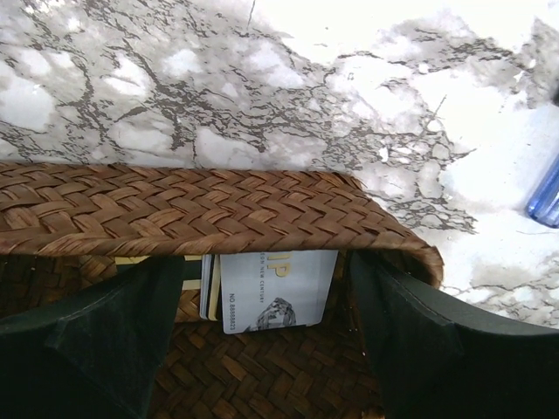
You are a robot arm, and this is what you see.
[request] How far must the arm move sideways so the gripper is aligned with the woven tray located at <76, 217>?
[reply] 0.059 meters left
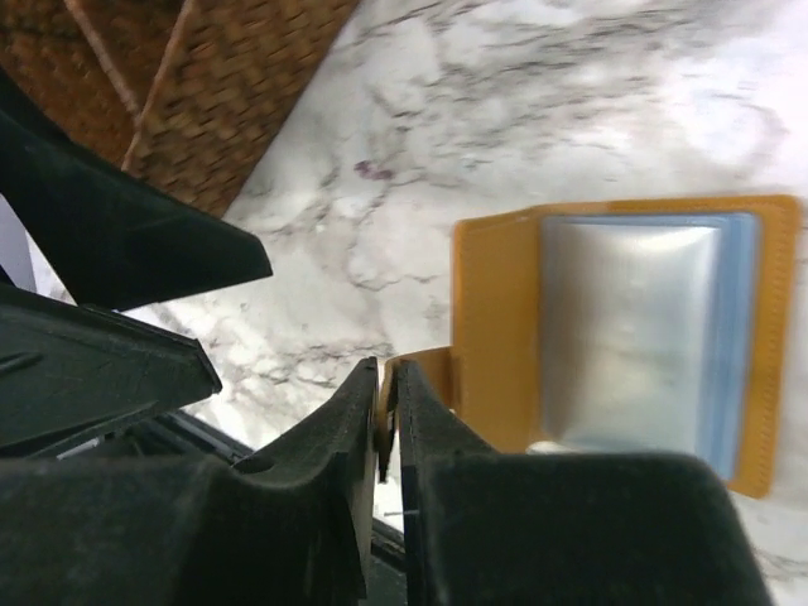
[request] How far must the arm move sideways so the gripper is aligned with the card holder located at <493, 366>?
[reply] 0.037 meters right
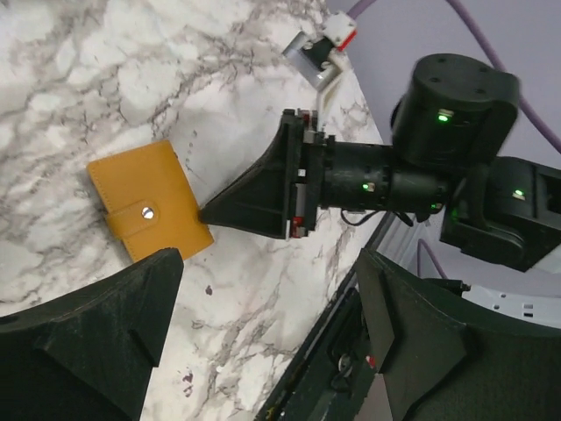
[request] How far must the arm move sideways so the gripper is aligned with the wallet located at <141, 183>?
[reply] 0.111 meters left
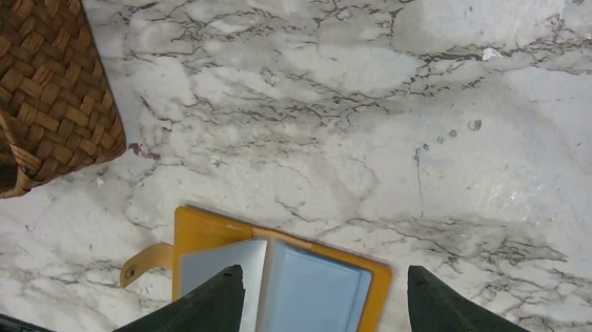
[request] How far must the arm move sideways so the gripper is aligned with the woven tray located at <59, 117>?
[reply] 0.155 meters left
